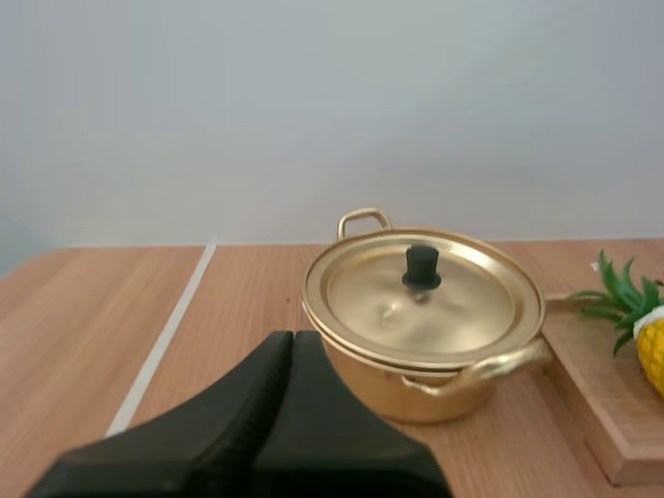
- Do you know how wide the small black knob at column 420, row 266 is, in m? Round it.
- Roughly 0.02 m.
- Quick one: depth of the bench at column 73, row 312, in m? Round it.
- Roughly 0.39 m.
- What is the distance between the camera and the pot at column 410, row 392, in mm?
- Roughly 246 mm.
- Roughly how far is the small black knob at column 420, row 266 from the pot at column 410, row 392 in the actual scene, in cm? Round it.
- Roughly 8 cm.
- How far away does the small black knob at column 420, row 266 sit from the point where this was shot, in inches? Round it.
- Roughly 11 in.
